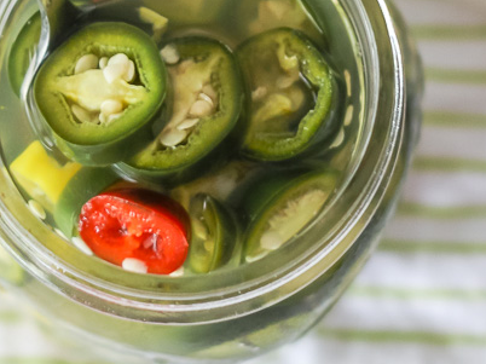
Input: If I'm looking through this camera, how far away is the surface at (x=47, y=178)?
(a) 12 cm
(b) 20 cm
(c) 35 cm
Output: (c)
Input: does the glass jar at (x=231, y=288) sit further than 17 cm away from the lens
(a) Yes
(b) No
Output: (a)
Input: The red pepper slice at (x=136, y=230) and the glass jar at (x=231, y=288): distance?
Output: 2 cm.
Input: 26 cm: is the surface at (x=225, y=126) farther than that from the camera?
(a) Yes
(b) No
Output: (a)
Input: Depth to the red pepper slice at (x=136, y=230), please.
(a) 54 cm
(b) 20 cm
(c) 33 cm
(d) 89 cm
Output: (c)
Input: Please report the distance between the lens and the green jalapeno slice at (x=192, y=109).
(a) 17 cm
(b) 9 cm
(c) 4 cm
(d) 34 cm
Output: (d)
